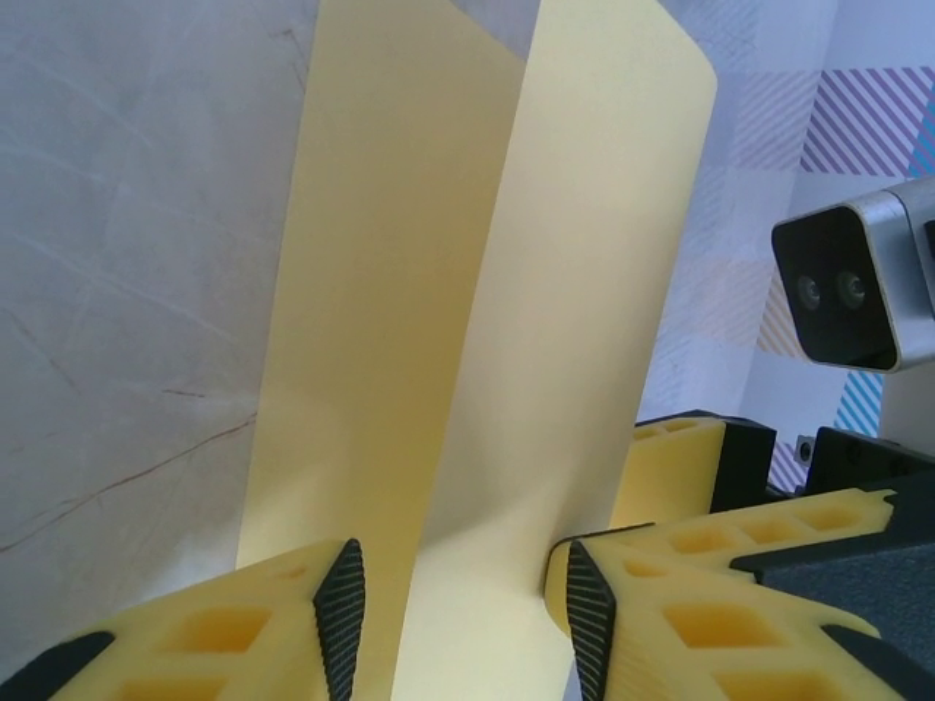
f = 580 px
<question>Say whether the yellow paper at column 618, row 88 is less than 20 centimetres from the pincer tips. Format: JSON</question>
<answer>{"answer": true}</answer>
